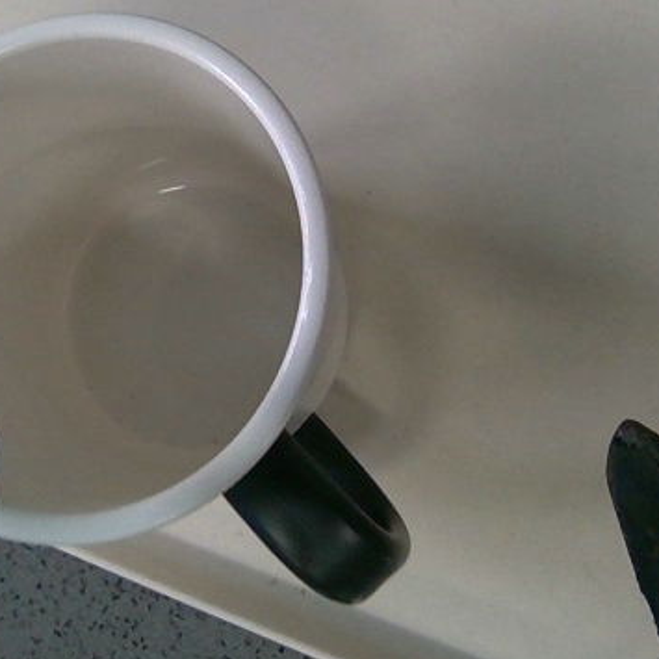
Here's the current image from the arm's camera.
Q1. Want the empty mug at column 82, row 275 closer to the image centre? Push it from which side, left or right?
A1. Left

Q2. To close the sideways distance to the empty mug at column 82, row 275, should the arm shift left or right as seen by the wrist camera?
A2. Left

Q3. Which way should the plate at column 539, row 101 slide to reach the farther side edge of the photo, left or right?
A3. Left

